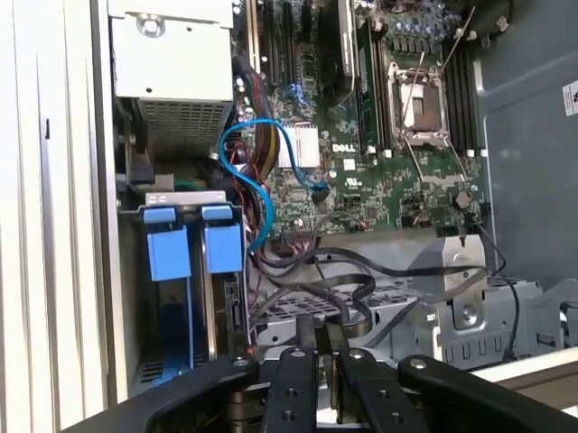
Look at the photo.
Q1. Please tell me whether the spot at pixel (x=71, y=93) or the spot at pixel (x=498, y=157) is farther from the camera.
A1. spot at pixel (x=498, y=157)

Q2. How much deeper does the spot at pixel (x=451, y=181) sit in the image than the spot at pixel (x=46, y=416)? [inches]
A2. 3.4

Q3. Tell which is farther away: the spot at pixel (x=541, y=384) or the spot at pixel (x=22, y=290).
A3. spot at pixel (x=22, y=290)

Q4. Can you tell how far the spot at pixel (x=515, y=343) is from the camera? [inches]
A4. 13.3

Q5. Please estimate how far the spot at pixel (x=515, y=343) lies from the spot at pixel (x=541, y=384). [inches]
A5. 3.4

